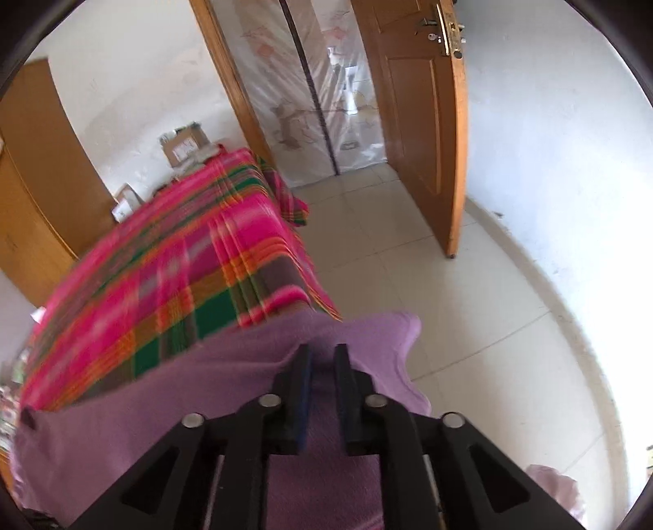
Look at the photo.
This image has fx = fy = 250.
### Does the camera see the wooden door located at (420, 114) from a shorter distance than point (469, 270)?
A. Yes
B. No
A

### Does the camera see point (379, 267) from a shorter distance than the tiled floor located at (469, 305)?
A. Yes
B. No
B

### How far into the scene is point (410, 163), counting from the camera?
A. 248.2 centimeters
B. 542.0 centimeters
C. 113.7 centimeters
C

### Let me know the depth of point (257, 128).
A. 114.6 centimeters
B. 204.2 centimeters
A

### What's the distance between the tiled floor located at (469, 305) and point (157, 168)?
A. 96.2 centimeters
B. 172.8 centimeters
B

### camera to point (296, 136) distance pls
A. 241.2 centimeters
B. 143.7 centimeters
B

